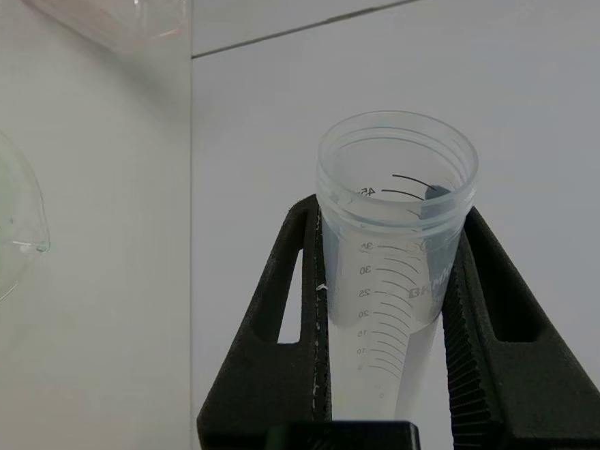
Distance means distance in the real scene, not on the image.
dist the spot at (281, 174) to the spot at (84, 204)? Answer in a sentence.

The distance from the spot at (281, 174) to the spot at (84, 204) is 6.3 inches.

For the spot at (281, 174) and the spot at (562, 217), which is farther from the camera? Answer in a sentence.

Ranking the spot at (281, 174) and the spot at (562, 217) by depth, the farther comes out as the spot at (281, 174).

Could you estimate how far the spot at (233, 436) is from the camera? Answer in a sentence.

The spot at (233, 436) is at a depth of 3.7 inches.

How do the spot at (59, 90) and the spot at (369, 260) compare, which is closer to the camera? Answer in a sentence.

Between the spot at (59, 90) and the spot at (369, 260), the lens is nearest to the spot at (369, 260).

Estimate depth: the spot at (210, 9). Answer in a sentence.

The distance from the camera to the spot at (210, 9) comes out to 18.4 inches.

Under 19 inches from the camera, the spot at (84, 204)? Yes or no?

Yes.

